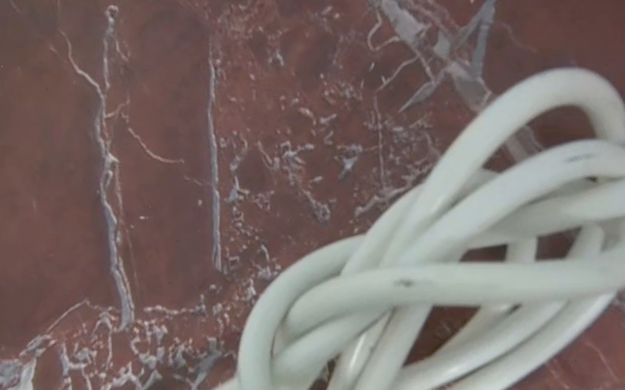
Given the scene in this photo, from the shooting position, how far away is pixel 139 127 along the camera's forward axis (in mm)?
174

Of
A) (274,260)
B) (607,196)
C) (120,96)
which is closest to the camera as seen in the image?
(607,196)

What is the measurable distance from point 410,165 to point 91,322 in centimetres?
12.7

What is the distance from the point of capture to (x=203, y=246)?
0.534 feet

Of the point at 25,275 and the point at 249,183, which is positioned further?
the point at 25,275

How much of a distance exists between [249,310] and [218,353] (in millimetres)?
18

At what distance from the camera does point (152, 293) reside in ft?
0.55

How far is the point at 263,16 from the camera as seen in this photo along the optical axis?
162 mm

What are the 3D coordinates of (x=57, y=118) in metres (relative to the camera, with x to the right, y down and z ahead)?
(-0.095, -0.025, 0.185)

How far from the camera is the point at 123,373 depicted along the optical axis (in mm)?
169

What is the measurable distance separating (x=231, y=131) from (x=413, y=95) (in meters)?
0.06

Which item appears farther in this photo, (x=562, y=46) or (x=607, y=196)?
(x=562, y=46)

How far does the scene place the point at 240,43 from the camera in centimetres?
16.4

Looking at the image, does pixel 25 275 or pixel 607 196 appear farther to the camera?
pixel 25 275

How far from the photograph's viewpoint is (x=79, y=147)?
18.1 cm

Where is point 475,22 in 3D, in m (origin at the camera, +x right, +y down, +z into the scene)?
(0.047, -0.045, 0.142)

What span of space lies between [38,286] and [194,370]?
2.84 inches

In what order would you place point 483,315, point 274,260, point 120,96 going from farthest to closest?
point 120,96
point 274,260
point 483,315

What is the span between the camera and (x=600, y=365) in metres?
0.12

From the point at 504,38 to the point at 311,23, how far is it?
0.06 meters

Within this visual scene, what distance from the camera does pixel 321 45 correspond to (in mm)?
155

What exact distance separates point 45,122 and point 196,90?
0.07 m

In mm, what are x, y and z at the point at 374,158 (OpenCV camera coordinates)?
(19, -10, 147)
